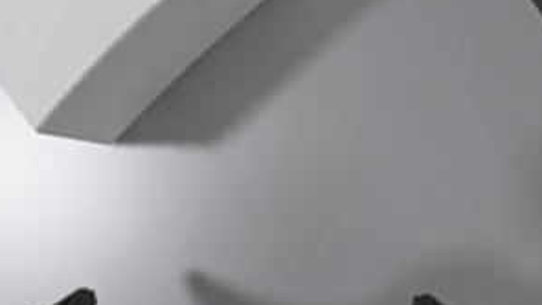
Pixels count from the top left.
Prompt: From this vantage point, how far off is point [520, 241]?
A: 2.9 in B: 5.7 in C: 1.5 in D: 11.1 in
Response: B

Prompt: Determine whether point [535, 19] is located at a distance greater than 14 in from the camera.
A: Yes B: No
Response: B

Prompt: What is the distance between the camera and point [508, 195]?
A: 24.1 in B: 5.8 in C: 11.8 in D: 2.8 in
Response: B

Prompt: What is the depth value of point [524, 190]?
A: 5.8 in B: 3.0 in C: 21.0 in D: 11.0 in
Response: A

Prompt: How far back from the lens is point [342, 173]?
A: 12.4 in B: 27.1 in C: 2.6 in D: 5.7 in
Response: D

